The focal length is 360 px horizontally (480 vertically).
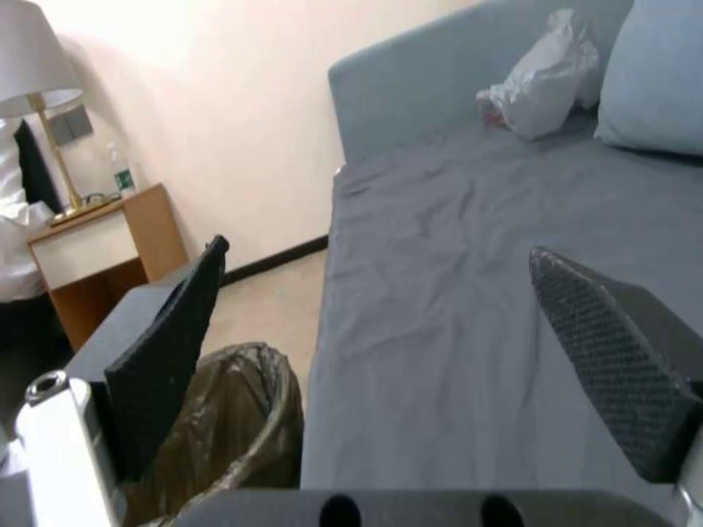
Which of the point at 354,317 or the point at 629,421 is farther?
the point at 354,317

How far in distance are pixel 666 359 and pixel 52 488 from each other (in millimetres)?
112

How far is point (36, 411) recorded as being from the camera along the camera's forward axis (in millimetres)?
65

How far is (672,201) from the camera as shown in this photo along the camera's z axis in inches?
15.68

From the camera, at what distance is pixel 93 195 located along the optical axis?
1508 millimetres

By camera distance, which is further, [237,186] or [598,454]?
[237,186]

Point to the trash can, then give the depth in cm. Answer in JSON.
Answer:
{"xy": [220, 424], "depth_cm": 52.9}

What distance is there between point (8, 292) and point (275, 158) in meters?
0.992

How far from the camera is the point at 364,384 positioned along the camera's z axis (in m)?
0.308

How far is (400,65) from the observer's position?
4.333 ft

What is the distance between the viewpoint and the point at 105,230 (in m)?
1.257

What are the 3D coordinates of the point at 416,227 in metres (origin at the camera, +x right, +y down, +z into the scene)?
(0.101, -0.043, 0.562)

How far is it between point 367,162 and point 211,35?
78.0 centimetres

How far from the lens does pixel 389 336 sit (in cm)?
35.4

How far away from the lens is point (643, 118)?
20.25 inches

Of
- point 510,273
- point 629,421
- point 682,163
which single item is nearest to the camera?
point 629,421

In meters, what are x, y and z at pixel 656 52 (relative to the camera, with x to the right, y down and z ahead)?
(0.427, -0.223, 0.492)

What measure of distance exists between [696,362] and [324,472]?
22.5 cm
